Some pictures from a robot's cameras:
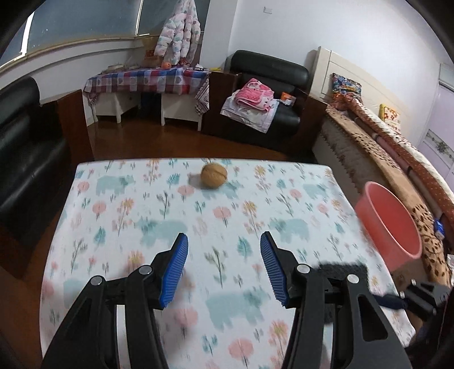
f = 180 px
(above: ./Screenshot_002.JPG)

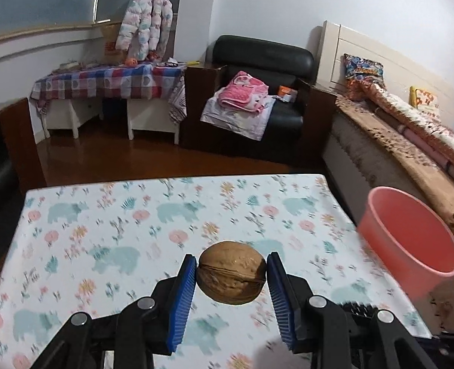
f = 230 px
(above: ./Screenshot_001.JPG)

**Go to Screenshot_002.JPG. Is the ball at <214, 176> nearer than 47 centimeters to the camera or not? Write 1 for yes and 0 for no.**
1

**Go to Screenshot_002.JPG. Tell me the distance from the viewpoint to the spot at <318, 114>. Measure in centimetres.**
110.3 centimeters.

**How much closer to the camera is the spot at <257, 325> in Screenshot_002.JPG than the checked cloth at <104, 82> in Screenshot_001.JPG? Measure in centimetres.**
113.3 centimeters.

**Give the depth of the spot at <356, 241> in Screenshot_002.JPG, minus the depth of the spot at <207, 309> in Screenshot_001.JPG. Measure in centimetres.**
3.1 centimeters.

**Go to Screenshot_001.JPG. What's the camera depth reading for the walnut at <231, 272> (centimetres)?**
10.9 centimeters.

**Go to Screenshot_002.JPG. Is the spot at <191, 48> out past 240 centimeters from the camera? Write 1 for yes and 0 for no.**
0

